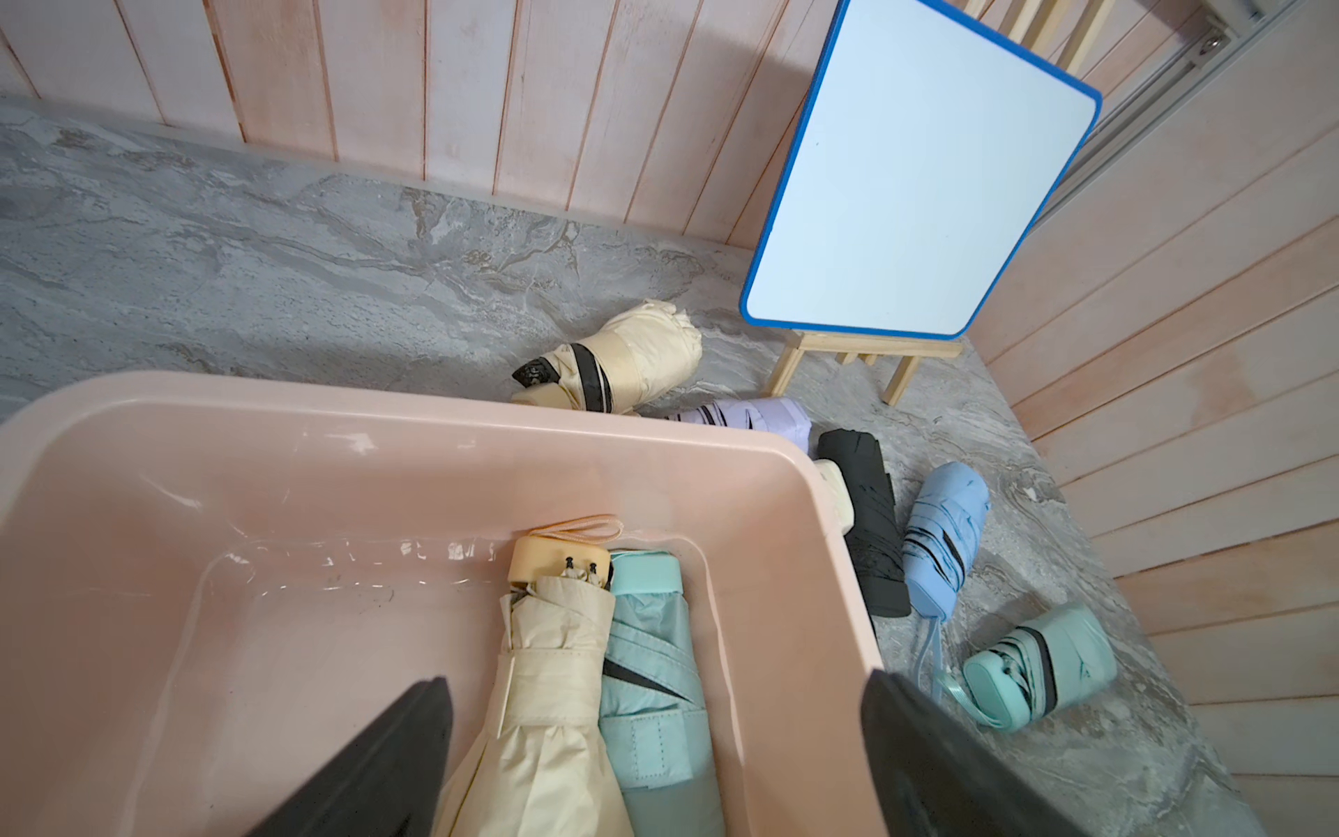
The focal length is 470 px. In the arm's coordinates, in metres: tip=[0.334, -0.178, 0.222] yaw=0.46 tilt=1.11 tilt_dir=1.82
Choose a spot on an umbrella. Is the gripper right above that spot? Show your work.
Umbrella: pixel (532, 780)
Where the gripper would land: (533, 734)
Gap right in the picture ≈ 0.001 m
Gap up in the picture ≈ -0.015 m
Picture right, in the arm's axes = (cos(yaw), sin(yaw)) = (cos(0.46), sin(0.46)) = (0.896, 0.444)
Picture up, in the arm's axes = (-sin(yaw), cos(yaw)) = (-0.444, 0.896)
Move = gap right × picture right + gap up × picture up = 0.001 × (0.896, 0.444) + (-0.015) × (-0.444, 0.896) = (0.008, -0.013) m
New position = tip + move = (0.334, -0.178) + (0.008, -0.013) = (0.342, -0.191) m
Distance to move = √(0.008² + (-0.013)²) = 0.015 m
Lined up (within 0.02 m)? 0.015 < 0.02, so yes
